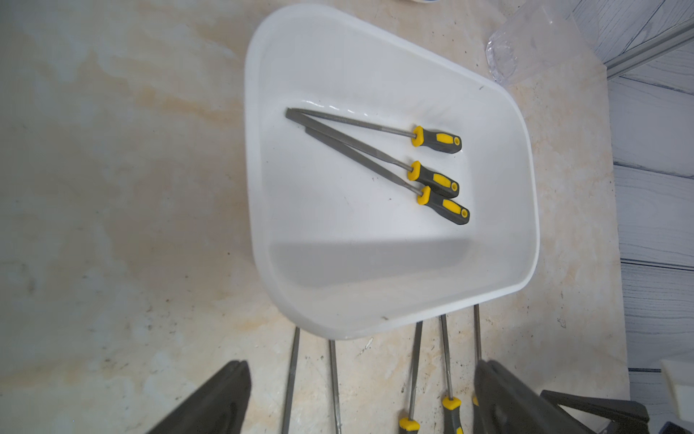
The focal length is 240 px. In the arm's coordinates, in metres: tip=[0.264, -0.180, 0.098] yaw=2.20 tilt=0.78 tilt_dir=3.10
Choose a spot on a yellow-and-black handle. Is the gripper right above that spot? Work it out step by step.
Yellow-and-black handle: pixel (442, 184)
Spot straight below the gripper: (325, 343)
Error right in the image ≈ 0.139 m
Error up in the image ≈ 0.101 m
Image right, in the arm's axes = (cos(yaw), sin(yaw)) = (cos(2.20), sin(2.20)) = (-0.589, 0.808)
Image up, in the arm's axes = (-sin(yaw), cos(yaw)) = (-0.808, -0.589)
Move = error right * image right + error up * image up = 0.139 * (-0.589, 0.808) + 0.101 * (-0.808, -0.589) = (-0.163, 0.053) m
Goal = tip + move = (0.264, -0.180) + (-0.163, 0.053) = (0.101, -0.127) m
Distance to move = sqrt((-0.163)^2 + 0.053^2) = 0.171 m
Lined up (within 0.02 m)? 0.171 >= 0.02, so no
